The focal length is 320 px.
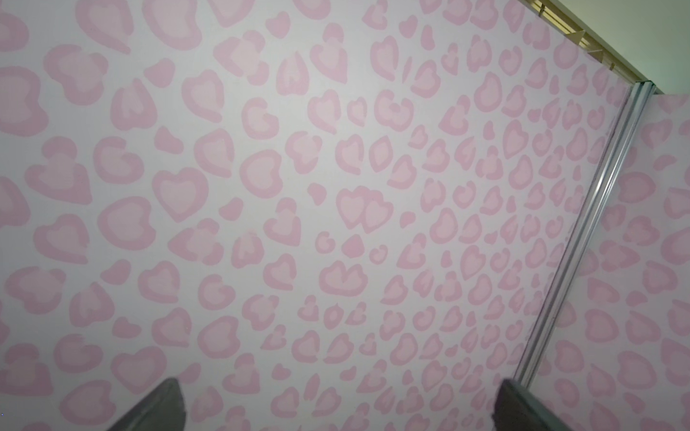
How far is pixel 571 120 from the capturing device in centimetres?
75.5

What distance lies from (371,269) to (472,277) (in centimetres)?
26.8

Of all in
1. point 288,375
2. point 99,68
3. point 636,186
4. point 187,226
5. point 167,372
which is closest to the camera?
point 99,68

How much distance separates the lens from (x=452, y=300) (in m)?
0.74

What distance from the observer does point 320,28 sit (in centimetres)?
49.0

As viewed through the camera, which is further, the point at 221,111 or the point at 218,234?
the point at 218,234

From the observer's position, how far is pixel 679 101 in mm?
739

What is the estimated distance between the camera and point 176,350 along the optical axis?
1.661ft

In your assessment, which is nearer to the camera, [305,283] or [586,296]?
[305,283]

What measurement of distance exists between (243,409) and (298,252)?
0.940 ft

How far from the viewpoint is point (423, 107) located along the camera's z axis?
598 millimetres

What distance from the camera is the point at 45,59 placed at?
36.4 centimetres

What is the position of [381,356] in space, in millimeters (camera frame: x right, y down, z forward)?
(75, 277, 686)

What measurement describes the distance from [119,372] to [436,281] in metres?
0.59

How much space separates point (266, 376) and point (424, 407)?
41.4cm

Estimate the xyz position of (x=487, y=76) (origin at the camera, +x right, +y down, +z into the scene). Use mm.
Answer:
(279, -254, 640)

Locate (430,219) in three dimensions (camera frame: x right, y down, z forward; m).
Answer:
(0.173, 0.008, 0.663)

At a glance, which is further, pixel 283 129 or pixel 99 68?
pixel 283 129

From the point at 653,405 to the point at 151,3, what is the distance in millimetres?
1104

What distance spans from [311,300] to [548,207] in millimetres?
608

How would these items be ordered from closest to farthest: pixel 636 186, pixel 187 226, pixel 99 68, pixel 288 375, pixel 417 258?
pixel 99 68, pixel 187 226, pixel 288 375, pixel 417 258, pixel 636 186

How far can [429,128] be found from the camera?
61.4cm

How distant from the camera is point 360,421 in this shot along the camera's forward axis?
0.70 m
